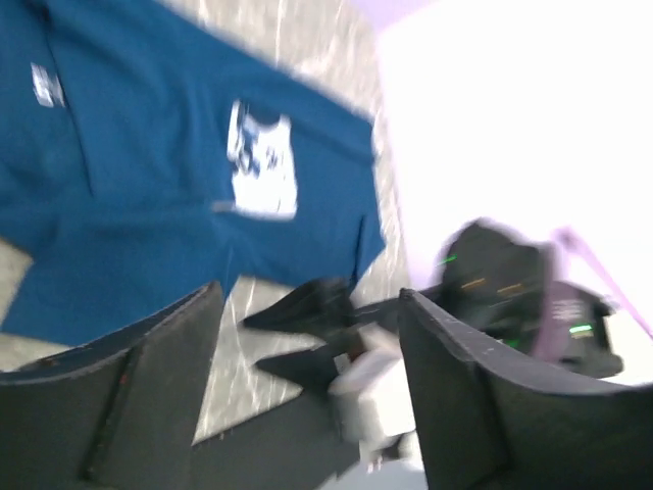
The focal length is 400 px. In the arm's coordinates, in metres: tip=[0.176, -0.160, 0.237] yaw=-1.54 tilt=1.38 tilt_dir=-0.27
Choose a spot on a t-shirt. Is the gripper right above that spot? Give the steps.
T-shirt: at (170, 165)
Where the gripper would land: (36, 330)
Gap right in the image ≈ 0.073 m
Gap up in the image ≈ 0.160 m
Image right, in the arm's axes = (cos(yaw), sin(yaw)) = (cos(-1.54), sin(-1.54)) = (0.031, -1.000)
Image up, in the arm's axes = (-sin(yaw), cos(yaw)) = (1.000, 0.031)
Move = gap right * image right + gap up * image up = 0.073 * (0.031, -1.000) + 0.160 * (1.000, 0.031) = (0.162, -0.068) m
Target = tip + move = (0.176, -0.160) + (0.162, -0.068) = (0.338, -0.228) m
Distance to move = sqrt(0.162^2 + (-0.068)^2) = 0.176 m
Lined up (within 0.02 m)? 0.176 >= 0.02, so no
